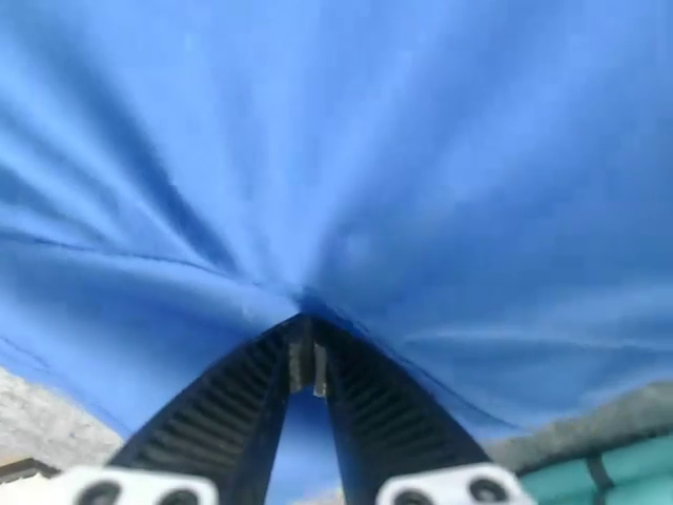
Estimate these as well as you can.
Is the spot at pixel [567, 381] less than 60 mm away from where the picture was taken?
nope
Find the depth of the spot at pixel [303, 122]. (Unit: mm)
approximately 96 mm
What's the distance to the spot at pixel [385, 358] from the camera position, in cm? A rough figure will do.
approximately 11 cm
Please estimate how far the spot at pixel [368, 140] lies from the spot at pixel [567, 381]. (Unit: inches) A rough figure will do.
approximately 3 in
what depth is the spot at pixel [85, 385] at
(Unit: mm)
approximately 142 mm
